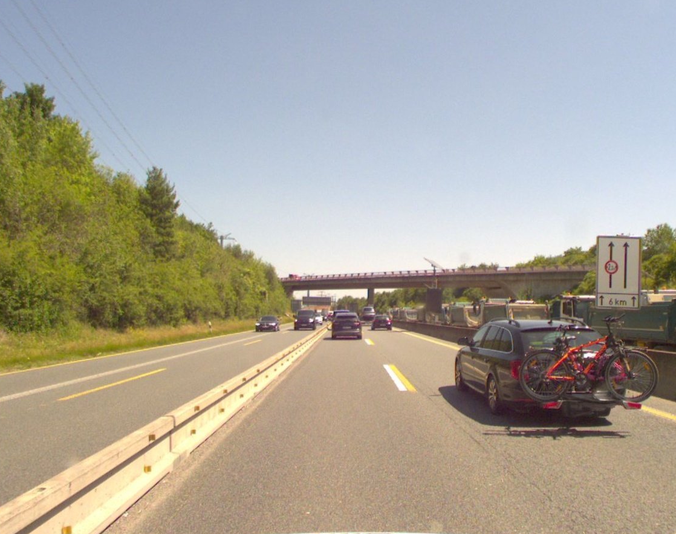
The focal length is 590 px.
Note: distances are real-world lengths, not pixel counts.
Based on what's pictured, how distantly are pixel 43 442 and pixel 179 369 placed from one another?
930 centimetres

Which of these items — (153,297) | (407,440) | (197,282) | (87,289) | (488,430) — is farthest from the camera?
(197,282)

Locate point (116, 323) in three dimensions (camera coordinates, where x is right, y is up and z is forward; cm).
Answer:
(-1234, -317, 3255)

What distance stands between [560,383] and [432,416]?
6.48 feet

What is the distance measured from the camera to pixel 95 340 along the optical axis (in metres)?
27.5

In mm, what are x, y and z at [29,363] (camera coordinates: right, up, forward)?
(-9383, -2909, 17697)

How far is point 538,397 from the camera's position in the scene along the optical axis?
23.3 ft

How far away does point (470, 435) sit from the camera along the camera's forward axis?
23.4 feet

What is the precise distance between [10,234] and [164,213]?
91.9ft

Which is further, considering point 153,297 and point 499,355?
point 153,297

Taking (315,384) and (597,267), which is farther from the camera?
(597,267)

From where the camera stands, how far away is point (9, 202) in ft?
96.1

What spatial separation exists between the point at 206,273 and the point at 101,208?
81.1 ft

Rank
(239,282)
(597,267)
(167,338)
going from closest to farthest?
(597,267) < (167,338) < (239,282)

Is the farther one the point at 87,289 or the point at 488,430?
the point at 87,289

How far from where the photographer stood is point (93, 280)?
27.9 m

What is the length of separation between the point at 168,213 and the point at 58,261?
33215 millimetres

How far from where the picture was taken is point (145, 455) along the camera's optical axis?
5.07 meters

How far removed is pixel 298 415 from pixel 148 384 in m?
5.40

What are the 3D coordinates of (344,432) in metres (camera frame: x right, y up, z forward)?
(0.08, -2.09, 7.36)

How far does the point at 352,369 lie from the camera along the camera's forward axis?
15.9 m

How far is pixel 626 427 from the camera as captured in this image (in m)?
7.19

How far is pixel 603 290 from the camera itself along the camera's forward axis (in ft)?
53.0
